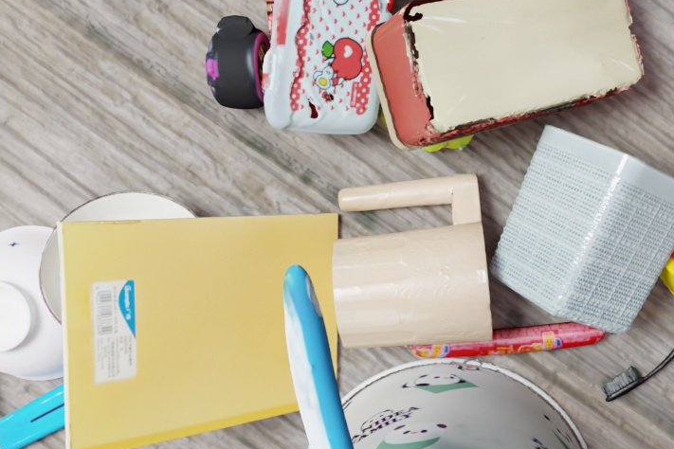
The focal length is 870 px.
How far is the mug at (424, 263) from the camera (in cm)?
61.4
